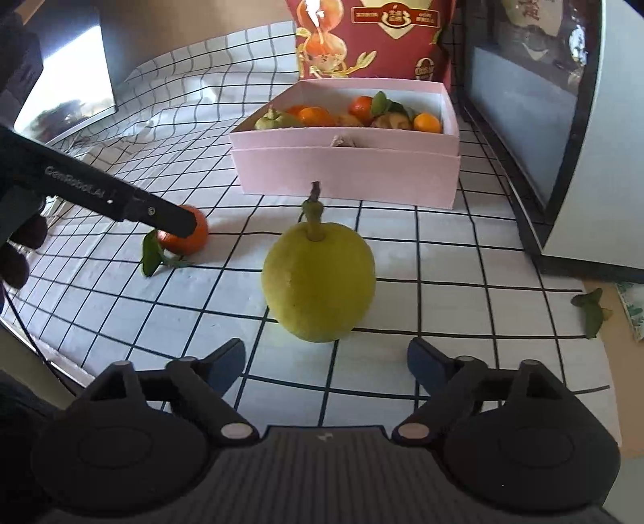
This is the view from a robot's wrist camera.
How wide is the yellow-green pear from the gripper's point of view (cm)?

Approximately 5.6 centimeters.

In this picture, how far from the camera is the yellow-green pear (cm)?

Somewhere near 13.2 centimeters.

